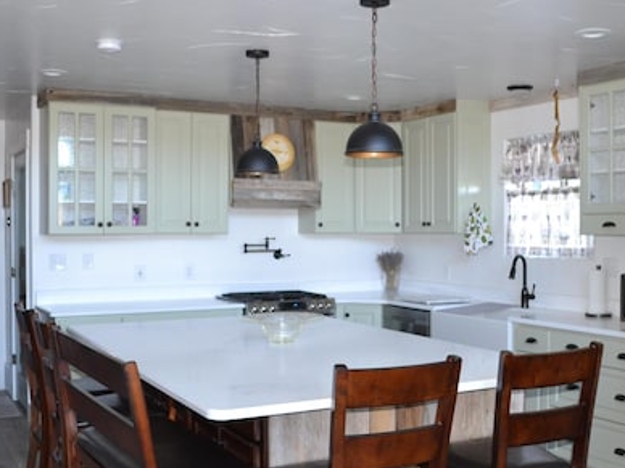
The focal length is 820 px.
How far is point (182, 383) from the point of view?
8.83 ft

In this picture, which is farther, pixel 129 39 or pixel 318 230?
pixel 318 230

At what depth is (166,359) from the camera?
3.20 m

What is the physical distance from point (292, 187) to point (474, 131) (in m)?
1.43

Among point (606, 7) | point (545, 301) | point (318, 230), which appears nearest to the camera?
point (606, 7)

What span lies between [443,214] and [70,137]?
8.75 ft

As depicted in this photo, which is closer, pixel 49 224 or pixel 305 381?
pixel 305 381

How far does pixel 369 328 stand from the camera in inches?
163

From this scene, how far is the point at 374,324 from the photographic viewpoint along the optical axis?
6.21 meters

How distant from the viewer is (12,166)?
21.4ft

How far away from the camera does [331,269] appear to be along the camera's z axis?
6.86 m

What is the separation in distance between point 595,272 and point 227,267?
2.83 m

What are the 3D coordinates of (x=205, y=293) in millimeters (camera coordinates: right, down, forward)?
(-826, 461, 6354)

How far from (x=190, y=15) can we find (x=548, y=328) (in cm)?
262

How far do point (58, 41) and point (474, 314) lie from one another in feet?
9.74

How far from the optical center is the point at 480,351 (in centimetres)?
333

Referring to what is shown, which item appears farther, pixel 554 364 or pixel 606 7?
pixel 606 7

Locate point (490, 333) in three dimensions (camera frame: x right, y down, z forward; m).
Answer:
(1.10, 0.62, 5.01)

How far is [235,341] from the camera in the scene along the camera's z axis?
3.66 meters

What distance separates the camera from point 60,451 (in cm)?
349

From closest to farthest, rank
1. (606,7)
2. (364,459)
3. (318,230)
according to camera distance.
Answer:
1. (364,459)
2. (606,7)
3. (318,230)

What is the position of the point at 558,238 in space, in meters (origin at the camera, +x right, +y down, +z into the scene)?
(1.64, 0.03, 5.40)

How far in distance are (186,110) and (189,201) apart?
658 millimetres
